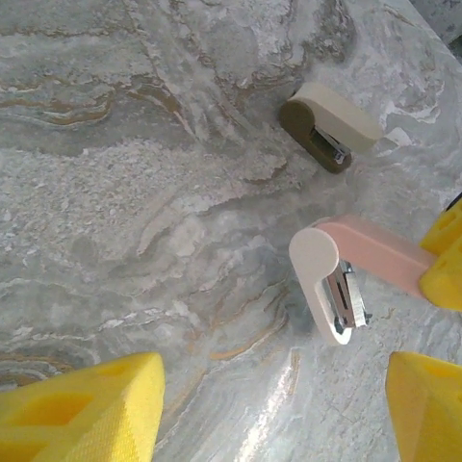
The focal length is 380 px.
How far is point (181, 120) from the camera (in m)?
0.22
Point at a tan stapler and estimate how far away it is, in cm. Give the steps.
Position in the image: (330, 127)
Edge pixels: (296, 92), (358, 152)
Apparent size = √((358 − 296)² + (152 − 92)²) = 86 px
True size ≈ 5.7 cm
Depth = focal length × true size ÷ apparent size = 380 × 5.7 ÷ 86 = 25.2 cm
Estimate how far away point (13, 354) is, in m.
0.14
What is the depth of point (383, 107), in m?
0.35
